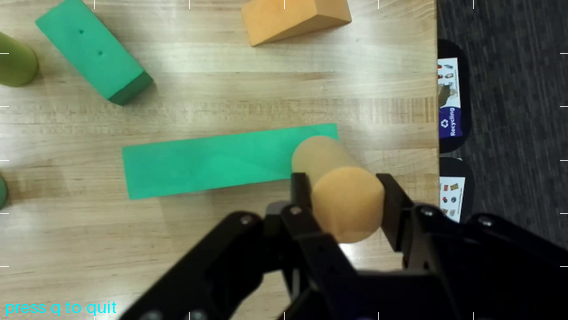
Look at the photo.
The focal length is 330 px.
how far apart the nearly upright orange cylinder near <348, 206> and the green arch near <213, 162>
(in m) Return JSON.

{"estimate_m": 0.112}

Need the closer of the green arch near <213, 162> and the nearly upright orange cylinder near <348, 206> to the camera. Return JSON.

{"estimate": "nearly upright orange cylinder"}

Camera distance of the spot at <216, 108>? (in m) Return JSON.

{"estimate_m": 0.300}

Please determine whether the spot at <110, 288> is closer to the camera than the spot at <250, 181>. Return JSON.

{"estimate": false}

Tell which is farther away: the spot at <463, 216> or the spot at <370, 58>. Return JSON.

{"estimate": "spot at <463, 216>"}

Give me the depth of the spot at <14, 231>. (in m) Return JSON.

{"estimate_m": 0.276}

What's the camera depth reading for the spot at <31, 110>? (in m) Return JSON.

{"estimate_m": 0.274}

